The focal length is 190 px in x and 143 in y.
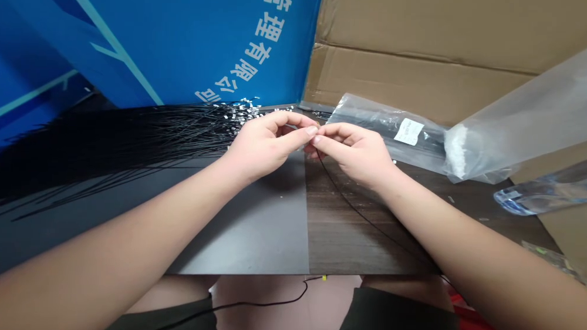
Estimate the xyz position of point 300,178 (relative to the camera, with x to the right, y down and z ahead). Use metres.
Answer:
(0.012, 0.029, 0.321)

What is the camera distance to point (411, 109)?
41.8 cm

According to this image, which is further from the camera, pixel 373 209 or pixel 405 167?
pixel 405 167

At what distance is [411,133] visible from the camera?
41.1 centimetres

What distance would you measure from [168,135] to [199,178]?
0.682 ft

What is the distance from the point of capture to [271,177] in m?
0.319

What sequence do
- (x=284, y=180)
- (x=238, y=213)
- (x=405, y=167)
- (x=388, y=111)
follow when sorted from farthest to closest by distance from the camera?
(x=388, y=111), (x=405, y=167), (x=284, y=180), (x=238, y=213)

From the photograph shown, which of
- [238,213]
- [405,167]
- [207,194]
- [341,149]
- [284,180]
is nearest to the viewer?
[207,194]

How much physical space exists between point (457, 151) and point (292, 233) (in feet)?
1.216

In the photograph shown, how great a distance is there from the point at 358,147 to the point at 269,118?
4.57 inches

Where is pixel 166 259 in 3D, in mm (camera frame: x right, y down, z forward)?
(-127, 124, 194)

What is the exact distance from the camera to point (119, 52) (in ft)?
0.898

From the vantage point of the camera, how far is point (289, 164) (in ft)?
1.113

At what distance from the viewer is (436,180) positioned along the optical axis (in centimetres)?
35.1

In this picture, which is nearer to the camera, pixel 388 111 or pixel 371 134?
pixel 371 134

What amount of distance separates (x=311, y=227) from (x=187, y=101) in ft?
1.328

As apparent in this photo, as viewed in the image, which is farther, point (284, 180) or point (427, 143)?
point (427, 143)

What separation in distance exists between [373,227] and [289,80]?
0.418 m

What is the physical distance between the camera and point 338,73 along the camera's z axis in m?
0.378

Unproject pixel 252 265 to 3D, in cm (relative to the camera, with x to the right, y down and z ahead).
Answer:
(-4.7, 15.3, 22.4)

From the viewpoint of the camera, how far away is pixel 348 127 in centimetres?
23.9

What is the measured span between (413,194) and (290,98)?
1.309 feet

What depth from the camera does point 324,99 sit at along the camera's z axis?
440mm
